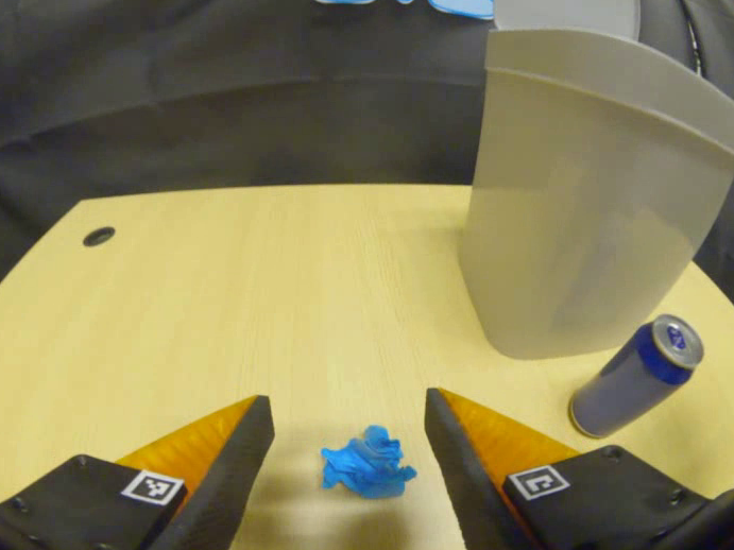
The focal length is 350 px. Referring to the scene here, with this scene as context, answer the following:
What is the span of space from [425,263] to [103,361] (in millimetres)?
360

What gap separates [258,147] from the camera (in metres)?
0.565

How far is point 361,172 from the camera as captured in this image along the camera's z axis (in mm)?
640

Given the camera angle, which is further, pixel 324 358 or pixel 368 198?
pixel 368 198

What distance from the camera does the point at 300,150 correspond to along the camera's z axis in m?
0.586

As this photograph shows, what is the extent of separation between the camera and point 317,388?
0.251 metres

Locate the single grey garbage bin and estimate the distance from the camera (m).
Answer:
(587,192), 0.161 m

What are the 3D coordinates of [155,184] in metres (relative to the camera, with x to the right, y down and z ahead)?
(-0.427, -0.205, 0.569)

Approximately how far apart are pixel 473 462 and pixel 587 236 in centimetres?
16.3

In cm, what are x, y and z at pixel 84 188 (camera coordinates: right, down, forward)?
(-61.2, -20.5, 52.6)

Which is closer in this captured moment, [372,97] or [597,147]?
[597,147]

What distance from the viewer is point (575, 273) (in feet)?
0.654

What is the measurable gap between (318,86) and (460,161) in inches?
13.23

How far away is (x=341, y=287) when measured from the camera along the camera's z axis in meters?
0.346

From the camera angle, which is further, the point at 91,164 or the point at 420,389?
the point at 91,164

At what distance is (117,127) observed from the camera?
464 mm

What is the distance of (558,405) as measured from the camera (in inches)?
9.42

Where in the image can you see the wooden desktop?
[217, 288]

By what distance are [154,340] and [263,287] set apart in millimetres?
128
